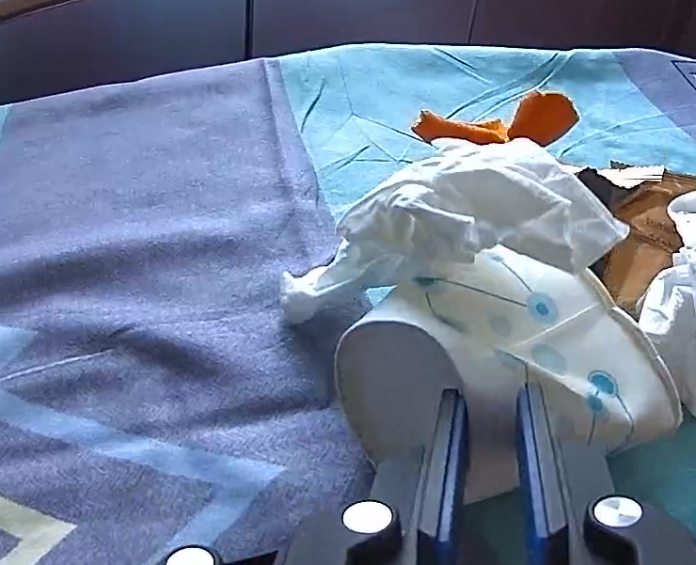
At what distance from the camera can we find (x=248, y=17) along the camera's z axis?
0.544m

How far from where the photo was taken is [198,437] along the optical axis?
17.0cm

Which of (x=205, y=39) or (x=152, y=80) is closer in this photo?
(x=152, y=80)

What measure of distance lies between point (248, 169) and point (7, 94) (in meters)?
0.332

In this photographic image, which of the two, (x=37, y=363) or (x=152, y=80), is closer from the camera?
(x=37, y=363)

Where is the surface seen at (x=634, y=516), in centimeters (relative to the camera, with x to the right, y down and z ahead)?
(3.9, 3.5, 7.1)

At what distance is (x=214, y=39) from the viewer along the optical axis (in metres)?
0.534

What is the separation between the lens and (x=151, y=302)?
0.206m

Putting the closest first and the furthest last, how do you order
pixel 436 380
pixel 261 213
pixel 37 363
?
pixel 436 380
pixel 37 363
pixel 261 213

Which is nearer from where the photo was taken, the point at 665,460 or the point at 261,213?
the point at 665,460

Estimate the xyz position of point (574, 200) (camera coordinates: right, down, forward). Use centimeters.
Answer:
(6.4, -2.4, 15.6)

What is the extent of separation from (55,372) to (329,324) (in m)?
0.100

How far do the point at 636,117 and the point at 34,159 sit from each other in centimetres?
36.6

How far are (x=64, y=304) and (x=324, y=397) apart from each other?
10.5cm

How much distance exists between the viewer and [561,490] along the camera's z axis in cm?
8.4

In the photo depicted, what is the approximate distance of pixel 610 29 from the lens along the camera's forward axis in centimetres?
92.8

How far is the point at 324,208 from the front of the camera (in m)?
0.250

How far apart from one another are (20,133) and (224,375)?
0.201 m

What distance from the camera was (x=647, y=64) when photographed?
0.390 metres

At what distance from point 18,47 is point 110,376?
1.273 feet

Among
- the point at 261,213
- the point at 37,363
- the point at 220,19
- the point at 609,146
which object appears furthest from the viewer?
the point at 220,19

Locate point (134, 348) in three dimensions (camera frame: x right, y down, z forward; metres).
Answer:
(-0.075, 0.023, 0.190)

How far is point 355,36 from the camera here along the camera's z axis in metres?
0.630
